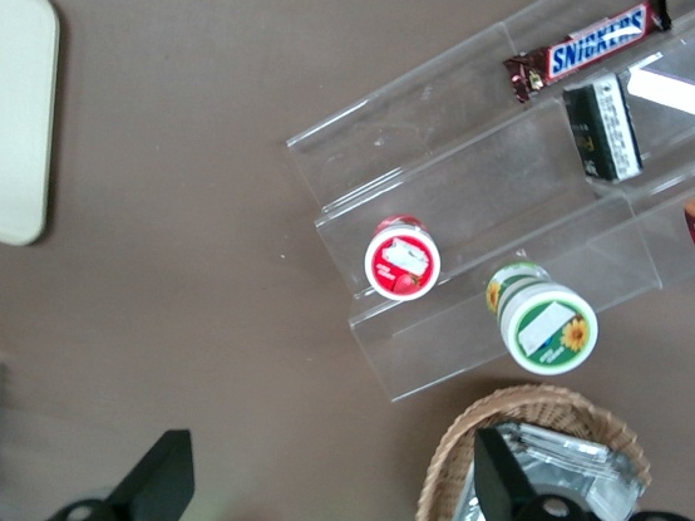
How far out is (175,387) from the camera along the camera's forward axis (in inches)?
23.10

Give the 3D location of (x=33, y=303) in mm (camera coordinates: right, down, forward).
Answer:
(-370, 51, 579)

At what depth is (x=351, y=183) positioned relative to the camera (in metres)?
0.510

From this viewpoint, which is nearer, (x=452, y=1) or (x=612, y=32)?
(x=612, y=32)

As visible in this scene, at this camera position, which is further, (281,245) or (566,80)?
(281,245)

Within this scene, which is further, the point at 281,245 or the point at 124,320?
the point at 124,320

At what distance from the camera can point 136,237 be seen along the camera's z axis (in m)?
0.548

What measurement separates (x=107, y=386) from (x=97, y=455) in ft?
0.333

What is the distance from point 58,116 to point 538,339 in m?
0.526

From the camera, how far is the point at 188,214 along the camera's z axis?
53.5 centimetres

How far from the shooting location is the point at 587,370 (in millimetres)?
530

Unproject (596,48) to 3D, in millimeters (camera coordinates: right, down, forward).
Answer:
(217, -185, 411)

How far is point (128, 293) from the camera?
1.850ft

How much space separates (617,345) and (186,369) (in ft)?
1.627

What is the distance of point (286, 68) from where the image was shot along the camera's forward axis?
1.609ft

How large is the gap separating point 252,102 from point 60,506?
582 millimetres

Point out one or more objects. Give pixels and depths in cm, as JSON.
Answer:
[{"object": "similar red-and-white bottle", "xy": [400, 260], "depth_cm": 34.8}, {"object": "green gum", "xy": [547, 327], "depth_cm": 28.5}]

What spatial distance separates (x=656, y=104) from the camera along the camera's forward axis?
438 millimetres
